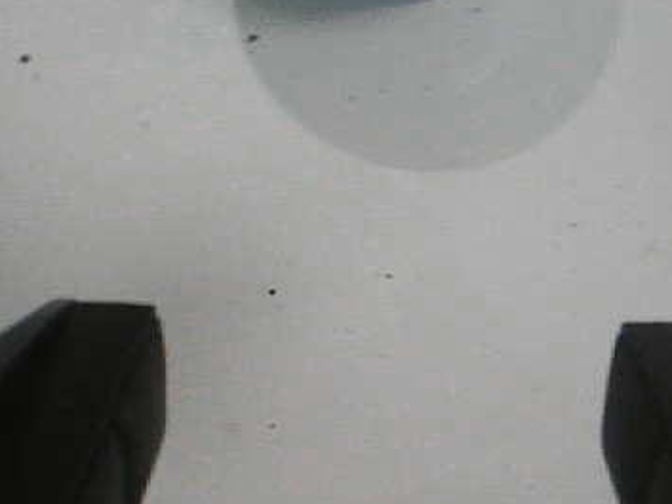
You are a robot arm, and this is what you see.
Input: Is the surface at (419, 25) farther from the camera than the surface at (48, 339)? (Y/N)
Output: Y.
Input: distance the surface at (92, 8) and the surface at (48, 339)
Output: 25.0 centimeters.
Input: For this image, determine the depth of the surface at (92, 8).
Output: 33.0 centimeters.
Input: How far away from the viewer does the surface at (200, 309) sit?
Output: 31.0 centimeters.
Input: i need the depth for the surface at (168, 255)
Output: 31.4 centimeters.
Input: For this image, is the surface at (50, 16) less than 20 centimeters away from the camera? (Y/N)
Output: N.
